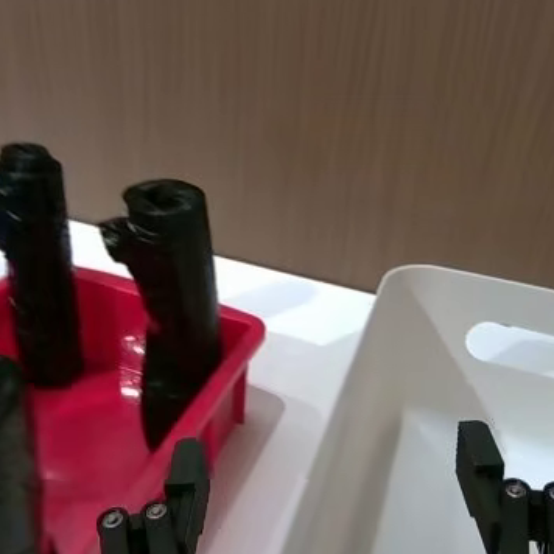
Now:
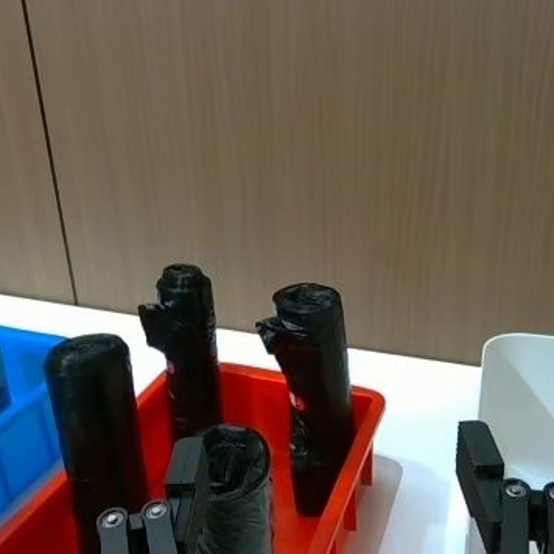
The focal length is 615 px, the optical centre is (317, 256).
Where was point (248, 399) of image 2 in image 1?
[111, 314]
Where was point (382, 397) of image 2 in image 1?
[261, 324]
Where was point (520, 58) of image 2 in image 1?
out of view
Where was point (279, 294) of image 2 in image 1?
[132, 191]
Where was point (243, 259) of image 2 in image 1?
[144, 152]
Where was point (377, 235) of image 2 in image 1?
[295, 138]
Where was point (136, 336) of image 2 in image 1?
hidden
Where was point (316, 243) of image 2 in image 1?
[227, 141]
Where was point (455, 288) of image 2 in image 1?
[378, 207]
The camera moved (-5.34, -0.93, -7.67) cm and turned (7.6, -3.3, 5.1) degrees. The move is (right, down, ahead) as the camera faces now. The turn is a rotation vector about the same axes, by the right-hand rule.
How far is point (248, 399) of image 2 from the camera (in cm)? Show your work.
Same point in image 1: (111, 314)
Lens distortion: small
With the camera's turn undone = (111, 314) rotated by (-7.6, 3.3, -5.1) degrees = (155, 413)
Shift in x = 155 - 248 = -93 px
Pixels from centre = 155 - 317 = -162 px
Depth = (focal length * move right - pixels from centre * move ahead) / shift = (615 * (-5.34) - (-162) * (-7.67)) / (-93) = (-3284.1 - 1242.54) / (-93) = -4526.64 / (-93) = 48.7 cm
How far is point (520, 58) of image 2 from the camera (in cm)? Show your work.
Same point in image 1: out of view, so can't triangulate
Depth by eye ≈ 51.3 cm
